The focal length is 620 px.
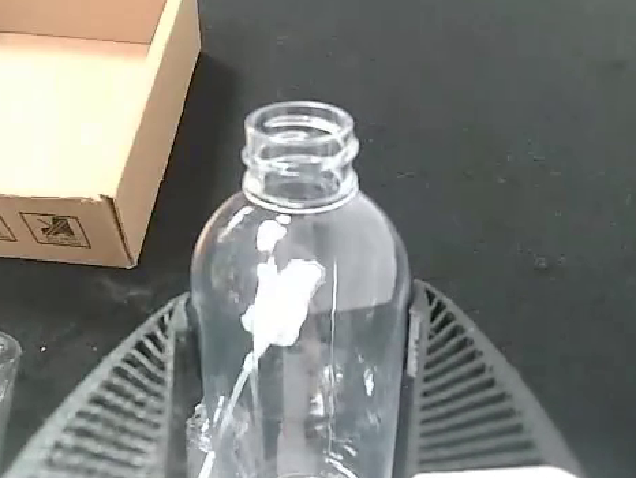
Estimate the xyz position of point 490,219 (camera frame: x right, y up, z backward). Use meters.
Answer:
(0.078, 0.009, -0.279)

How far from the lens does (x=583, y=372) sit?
24.5 cm

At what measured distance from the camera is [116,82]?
319 millimetres

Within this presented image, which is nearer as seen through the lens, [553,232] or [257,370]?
[257,370]

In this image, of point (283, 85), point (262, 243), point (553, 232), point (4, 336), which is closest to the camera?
point (262, 243)

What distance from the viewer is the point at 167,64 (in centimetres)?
26.7

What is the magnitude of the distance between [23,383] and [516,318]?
19.4 cm

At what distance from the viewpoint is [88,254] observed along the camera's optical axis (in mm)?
257

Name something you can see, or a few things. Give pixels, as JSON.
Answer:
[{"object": "uncapped clear plastic bottle", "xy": [300, 238]}]

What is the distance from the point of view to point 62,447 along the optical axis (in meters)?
0.087

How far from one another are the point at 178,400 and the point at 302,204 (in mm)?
38

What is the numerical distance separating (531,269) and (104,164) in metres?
0.199

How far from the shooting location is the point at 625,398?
0.240 metres

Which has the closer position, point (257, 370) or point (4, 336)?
point (257, 370)

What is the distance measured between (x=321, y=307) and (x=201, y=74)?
9.70 inches

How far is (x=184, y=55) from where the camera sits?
296 millimetres

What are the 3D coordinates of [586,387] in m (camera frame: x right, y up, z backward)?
(0.102, -0.056, -0.242)

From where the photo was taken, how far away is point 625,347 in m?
0.250
